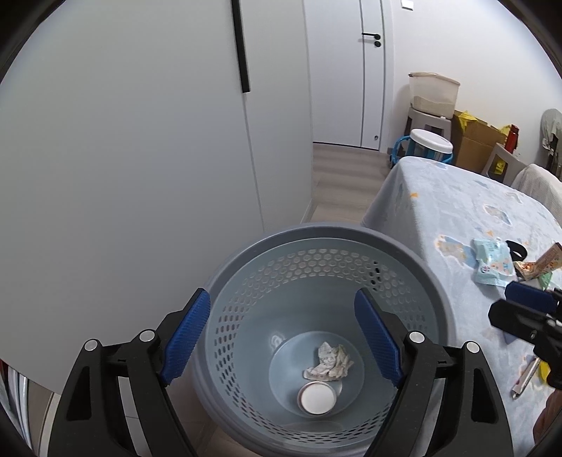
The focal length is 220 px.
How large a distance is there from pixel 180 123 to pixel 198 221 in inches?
5.80

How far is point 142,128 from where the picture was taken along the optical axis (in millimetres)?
182

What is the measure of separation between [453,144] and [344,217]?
1.116 metres

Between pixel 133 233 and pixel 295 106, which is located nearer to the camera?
pixel 133 233

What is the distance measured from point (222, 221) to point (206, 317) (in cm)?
28.1

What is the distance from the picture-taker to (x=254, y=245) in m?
0.258

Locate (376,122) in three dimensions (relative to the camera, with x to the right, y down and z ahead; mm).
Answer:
(770, -869, 1490)

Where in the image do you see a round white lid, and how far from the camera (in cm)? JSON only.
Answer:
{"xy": [316, 398], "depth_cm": 24.9}

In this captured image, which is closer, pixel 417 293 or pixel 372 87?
pixel 417 293

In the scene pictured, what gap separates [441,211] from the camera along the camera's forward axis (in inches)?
12.05

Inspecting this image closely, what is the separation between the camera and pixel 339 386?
306 mm

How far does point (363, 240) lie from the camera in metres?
0.257

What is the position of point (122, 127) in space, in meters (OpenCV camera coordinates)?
(-0.159, -0.104, 0.156)

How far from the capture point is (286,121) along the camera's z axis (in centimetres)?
56.7

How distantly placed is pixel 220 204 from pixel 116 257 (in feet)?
0.673

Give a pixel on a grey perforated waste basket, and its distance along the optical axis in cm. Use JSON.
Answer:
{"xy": [415, 257], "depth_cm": 21.1}

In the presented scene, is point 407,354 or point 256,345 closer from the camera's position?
point 407,354

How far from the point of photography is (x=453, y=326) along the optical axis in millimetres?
141

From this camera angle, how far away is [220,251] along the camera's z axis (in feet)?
1.255

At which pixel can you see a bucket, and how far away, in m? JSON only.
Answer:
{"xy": [430, 144], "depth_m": 0.851}

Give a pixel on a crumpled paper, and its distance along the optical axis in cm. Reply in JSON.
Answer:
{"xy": [329, 362], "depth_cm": 32.8}
